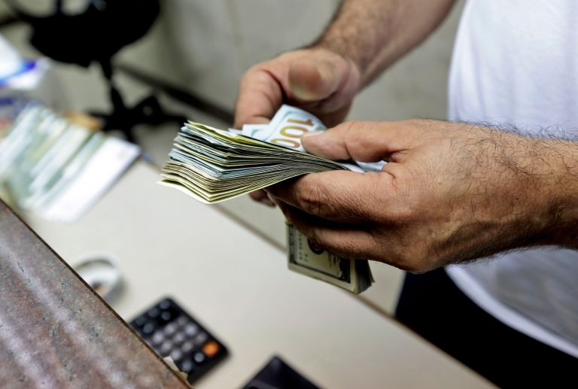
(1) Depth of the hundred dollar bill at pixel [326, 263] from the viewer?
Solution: 48.1 cm
